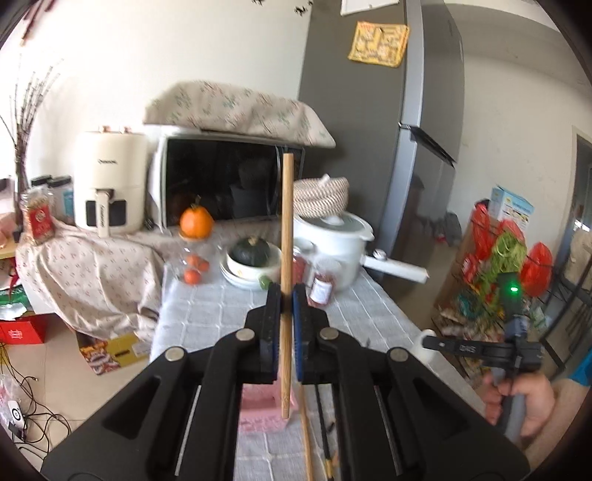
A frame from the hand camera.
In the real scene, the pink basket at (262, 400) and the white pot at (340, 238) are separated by 39.1 cm, point to point.
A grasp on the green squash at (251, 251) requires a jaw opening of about 9.6 cm.
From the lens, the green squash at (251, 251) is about 56.5 cm away.
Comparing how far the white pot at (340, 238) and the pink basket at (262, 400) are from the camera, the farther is the white pot.
